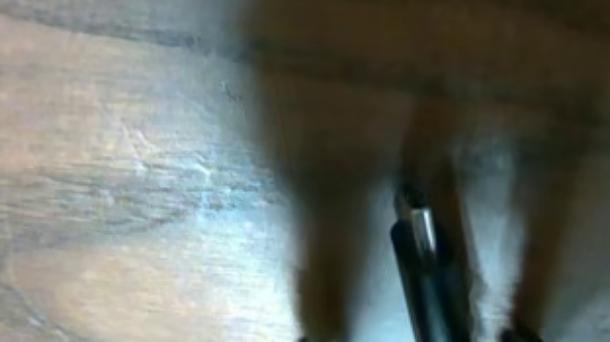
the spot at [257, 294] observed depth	9.5 cm.
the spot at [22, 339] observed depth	11.2 cm.
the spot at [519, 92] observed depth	6.8 cm.
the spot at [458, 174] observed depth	7.6 cm.
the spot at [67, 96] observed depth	8.2 cm.
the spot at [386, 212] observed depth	8.2 cm.
